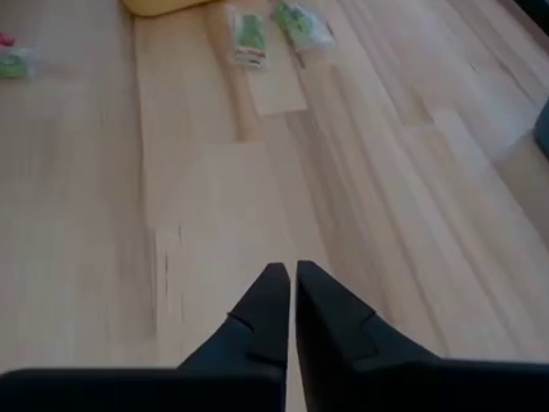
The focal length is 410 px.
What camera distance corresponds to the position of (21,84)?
338 millimetres

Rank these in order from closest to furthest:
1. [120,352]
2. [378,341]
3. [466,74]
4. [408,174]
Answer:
[378,341] < [120,352] < [408,174] < [466,74]

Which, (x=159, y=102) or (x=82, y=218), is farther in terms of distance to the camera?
(x=159, y=102)

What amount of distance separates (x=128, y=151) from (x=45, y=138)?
0.223 ft

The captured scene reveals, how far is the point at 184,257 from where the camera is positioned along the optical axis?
0.260 metres

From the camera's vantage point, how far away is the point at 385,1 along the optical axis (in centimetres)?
43.7

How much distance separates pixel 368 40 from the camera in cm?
39.8

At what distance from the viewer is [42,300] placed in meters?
0.237

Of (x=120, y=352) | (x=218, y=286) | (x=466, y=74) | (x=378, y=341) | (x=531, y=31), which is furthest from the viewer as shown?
(x=531, y=31)

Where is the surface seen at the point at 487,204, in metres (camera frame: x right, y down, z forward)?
(0.147, -0.001, 0.300)

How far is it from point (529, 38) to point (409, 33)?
113 mm

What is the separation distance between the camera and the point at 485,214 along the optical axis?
11.60 inches

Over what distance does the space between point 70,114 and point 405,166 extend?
26.5cm

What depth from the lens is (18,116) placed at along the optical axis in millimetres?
317

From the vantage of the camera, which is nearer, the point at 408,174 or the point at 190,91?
the point at 408,174

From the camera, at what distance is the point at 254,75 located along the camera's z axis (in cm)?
36.0

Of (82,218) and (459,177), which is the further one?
(459,177)

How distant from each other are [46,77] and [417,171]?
317 millimetres

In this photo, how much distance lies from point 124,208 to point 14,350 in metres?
0.107

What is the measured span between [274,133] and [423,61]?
0.164m

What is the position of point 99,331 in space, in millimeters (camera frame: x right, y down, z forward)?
(-101, 72, 230)

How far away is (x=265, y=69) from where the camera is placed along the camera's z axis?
36.6cm

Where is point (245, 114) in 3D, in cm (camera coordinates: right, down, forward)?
(-2.4, -7.4, 33.3)
